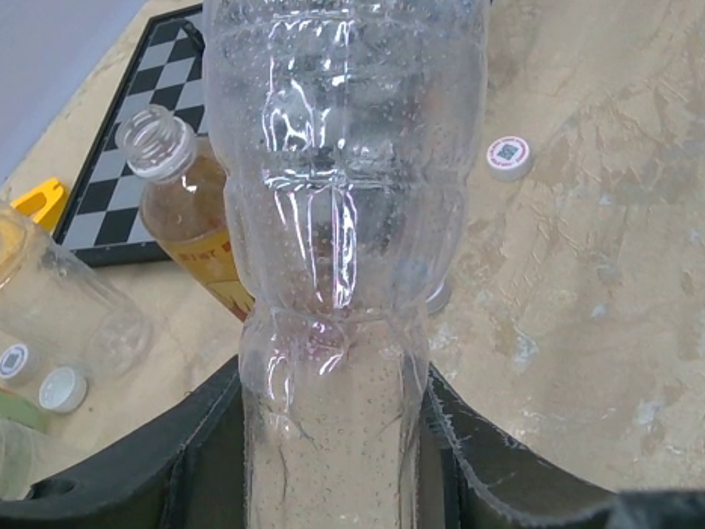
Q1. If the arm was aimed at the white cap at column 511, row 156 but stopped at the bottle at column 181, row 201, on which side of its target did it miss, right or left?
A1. left

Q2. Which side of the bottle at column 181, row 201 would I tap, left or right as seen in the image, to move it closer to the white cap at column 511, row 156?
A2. left

